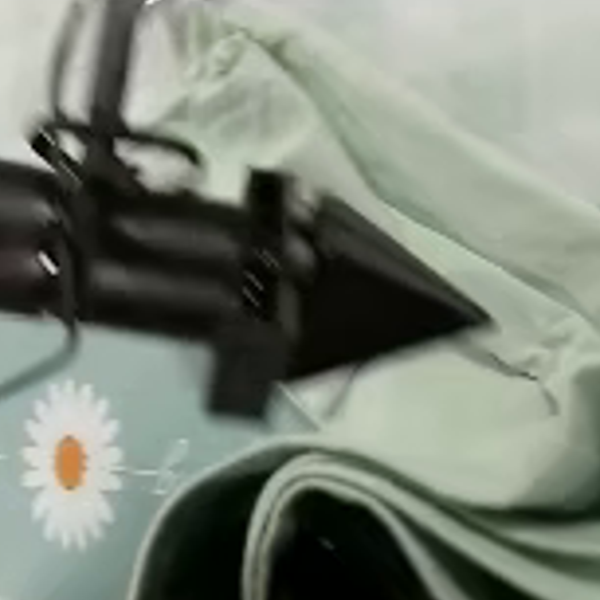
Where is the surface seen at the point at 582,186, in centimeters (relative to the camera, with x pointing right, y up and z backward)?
(12.6, 5.0, -41.5)

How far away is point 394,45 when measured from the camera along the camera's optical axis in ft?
1.593

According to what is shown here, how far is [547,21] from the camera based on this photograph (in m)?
0.435

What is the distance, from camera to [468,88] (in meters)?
0.457

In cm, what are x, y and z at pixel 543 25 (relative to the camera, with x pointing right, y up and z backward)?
(11.2, 12.7, -43.6)

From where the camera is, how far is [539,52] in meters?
0.436

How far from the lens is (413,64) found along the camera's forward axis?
1.565 ft

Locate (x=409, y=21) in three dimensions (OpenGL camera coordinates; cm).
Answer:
(5.6, 14.3, -48.1)

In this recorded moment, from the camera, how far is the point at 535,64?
1.433 ft

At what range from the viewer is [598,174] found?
1.352 ft

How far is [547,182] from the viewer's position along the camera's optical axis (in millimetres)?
417

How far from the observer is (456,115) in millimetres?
457
